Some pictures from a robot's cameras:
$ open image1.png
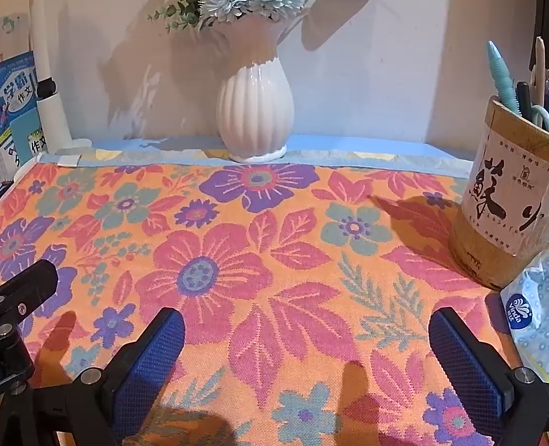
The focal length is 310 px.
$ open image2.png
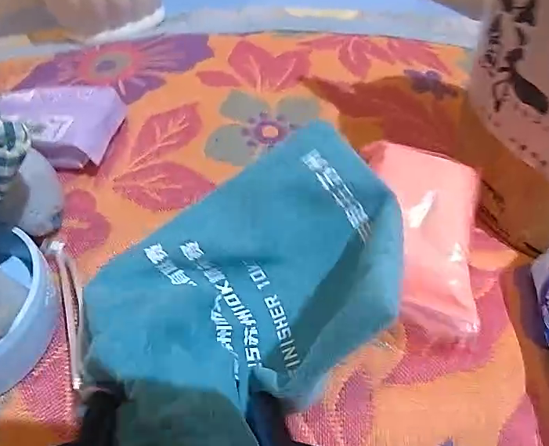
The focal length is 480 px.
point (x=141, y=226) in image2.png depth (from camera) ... 17 centimeters
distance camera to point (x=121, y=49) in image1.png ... 39 centimeters
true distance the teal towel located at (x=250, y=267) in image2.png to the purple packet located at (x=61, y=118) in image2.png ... 12 centimeters
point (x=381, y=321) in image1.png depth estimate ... 17 centimeters
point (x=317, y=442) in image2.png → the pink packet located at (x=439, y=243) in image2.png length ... 7 centimeters
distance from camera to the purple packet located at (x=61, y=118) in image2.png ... 19 centimeters
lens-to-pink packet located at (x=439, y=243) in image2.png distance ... 15 centimeters
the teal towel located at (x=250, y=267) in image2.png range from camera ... 12 centimeters
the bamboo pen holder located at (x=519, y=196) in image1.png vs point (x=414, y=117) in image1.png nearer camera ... the bamboo pen holder located at (x=519, y=196) in image1.png
